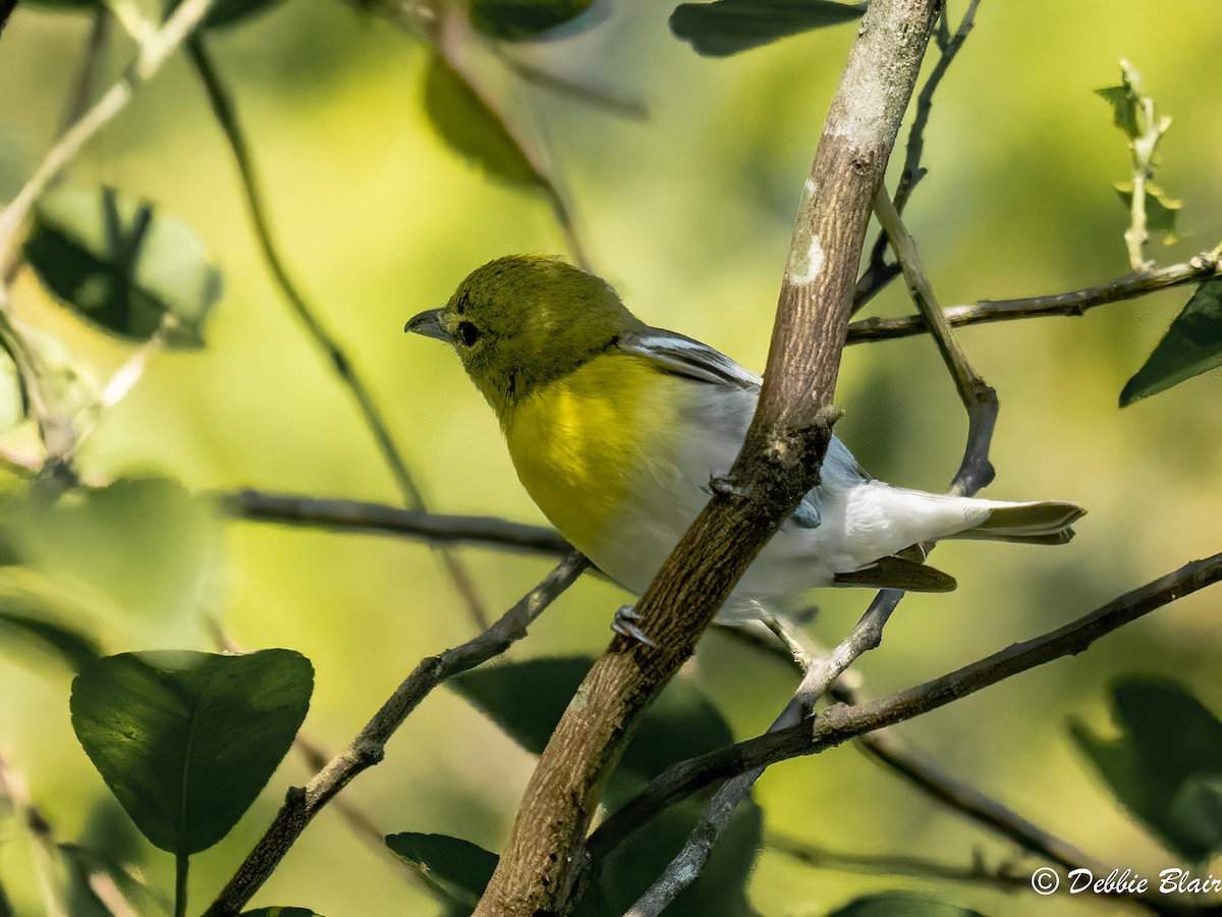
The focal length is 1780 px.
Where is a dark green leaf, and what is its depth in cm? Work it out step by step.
Location: (556, 686)
Endpoints: (448, 681), (732, 740)
Span in pixels = √((732 − 448)² + (740 − 681)²) = 290 px
Actual span ≈ 5.0 cm
Distance = focal length × actual span ÷ span in pixels = 1780 × 5.0 ÷ 290 = 30.7 cm
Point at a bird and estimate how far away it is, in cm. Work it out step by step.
Location: (678, 435)
Endpoints: (414, 318), (1059, 543)
Span in pixels = √((1059 − 414)² + (543 − 318)²) = 683 px
Actual span ≈ 13.9 cm
Distance = focal length × actual span ÷ span in pixels = 1780 × 13.9 ÷ 683 = 36.2 cm
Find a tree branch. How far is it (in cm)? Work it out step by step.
Location: (310, 314)
Endpoints: (187, 45), (481, 628)
Span in pixels = √((481 − 187)² + (628 − 45)²) = 653 px
Actual span ≈ 14.9 cm
Distance = focal length × actual span ÷ span in pixels = 1780 × 14.9 ÷ 653 = 40.6 cm
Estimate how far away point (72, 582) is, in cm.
26.0
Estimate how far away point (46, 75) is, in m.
0.464
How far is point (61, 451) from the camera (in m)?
0.338
